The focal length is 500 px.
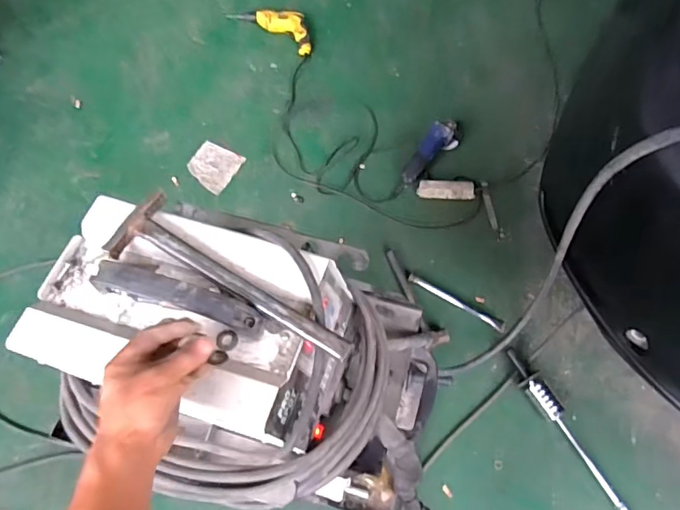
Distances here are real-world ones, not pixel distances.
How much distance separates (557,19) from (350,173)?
3.902ft

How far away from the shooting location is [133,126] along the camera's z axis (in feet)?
5.580

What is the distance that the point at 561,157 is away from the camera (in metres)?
1.066

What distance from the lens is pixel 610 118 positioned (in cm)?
86.9

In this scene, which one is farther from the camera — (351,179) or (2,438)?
(351,179)

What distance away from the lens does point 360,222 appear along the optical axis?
1573 millimetres

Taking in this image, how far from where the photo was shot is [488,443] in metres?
1.245

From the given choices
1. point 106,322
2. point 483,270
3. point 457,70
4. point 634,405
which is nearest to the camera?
point 106,322

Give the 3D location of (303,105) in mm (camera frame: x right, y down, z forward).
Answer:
(-120, -524, 1789)

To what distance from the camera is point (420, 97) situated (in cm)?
180.8

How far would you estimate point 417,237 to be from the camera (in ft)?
5.058

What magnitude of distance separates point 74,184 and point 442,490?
141.3 cm

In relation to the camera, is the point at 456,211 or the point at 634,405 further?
the point at 456,211

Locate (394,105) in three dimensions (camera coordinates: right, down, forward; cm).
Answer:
(20.0, -52.6, 177.7)

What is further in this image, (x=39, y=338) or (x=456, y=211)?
(x=456, y=211)

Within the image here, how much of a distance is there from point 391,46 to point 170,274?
160.6 centimetres

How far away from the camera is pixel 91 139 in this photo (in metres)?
1.651

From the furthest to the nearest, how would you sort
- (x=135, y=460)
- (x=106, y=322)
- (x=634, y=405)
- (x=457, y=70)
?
(x=457, y=70)
(x=634, y=405)
(x=106, y=322)
(x=135, y=460)

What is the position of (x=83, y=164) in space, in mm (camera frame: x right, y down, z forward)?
(-793, -280, 1641)

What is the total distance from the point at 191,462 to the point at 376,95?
4.775 feet

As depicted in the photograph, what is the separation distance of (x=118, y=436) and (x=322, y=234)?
3.835 ft

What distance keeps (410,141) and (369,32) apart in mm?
543

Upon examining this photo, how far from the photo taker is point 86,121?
167.3cm
